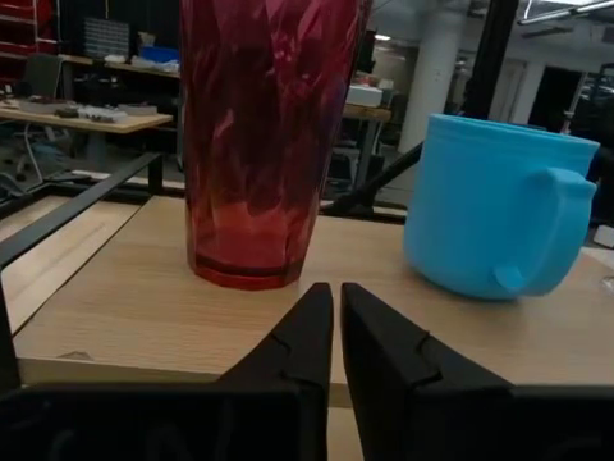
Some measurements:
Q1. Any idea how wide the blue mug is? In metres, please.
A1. 0.087 m

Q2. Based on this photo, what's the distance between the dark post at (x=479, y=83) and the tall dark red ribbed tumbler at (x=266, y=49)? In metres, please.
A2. 0.683 m

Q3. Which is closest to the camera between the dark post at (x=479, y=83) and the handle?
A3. the handle

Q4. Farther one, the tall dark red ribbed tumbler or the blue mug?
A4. the blue mug

